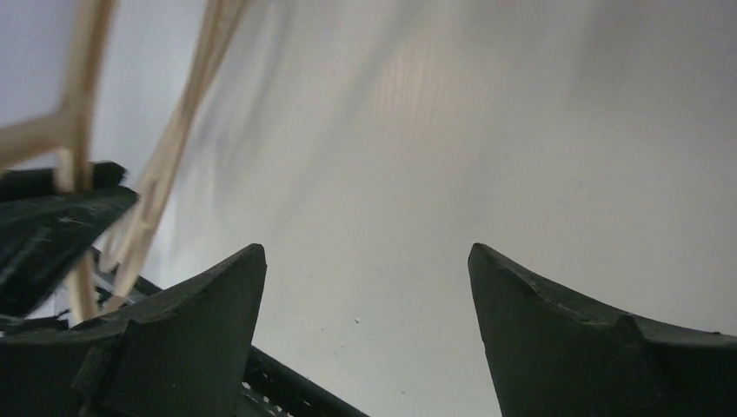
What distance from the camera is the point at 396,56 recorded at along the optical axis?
0.260 metres

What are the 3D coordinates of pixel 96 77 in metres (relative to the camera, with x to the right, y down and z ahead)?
(-0.121, -0.058, 0.163)

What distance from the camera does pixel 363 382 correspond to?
28.5cm

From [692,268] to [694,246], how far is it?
0.010 metres

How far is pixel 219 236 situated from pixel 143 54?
0.270m

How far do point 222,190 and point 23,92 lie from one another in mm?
488

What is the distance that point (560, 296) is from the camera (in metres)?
0.091

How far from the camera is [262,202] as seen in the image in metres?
0.345

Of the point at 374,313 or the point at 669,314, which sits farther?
the point at 374,313

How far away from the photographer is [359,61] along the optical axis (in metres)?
0.278

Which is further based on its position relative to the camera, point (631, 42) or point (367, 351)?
point (367, 351)

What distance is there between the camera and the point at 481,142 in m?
0.227

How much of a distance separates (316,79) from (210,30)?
0.165 m

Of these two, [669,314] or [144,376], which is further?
[669,314]

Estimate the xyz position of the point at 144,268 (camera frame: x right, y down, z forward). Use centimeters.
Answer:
(-29.5, 7.7, 48.3)

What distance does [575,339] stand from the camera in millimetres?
73

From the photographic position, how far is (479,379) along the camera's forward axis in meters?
0.233
